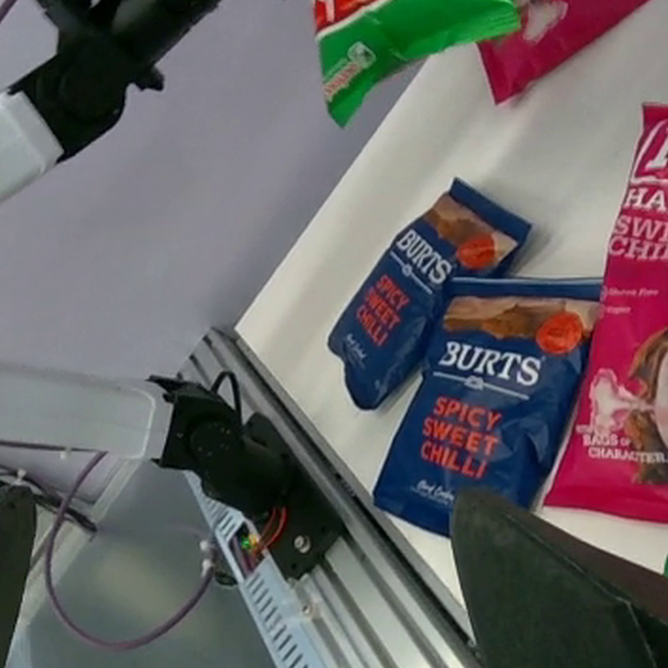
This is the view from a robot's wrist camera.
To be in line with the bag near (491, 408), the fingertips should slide 167 mm right.
